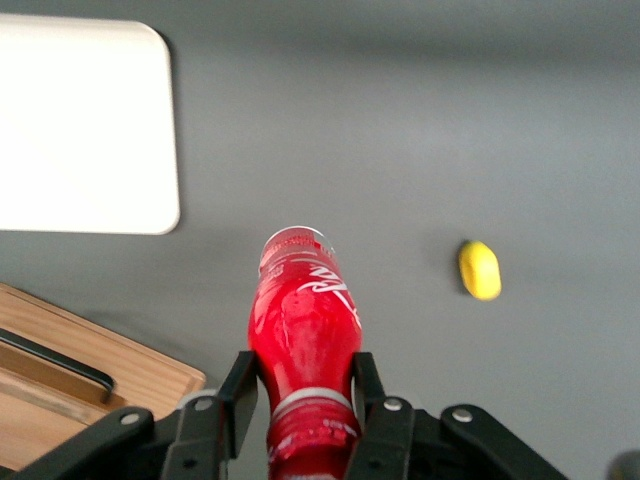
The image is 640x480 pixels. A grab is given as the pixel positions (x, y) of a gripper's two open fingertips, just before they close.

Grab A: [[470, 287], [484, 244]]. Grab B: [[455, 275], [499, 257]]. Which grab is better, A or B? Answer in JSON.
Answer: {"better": "B", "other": "finger_hits_object"}

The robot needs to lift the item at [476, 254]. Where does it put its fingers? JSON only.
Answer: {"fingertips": [[453, 266], [500, 273]]}

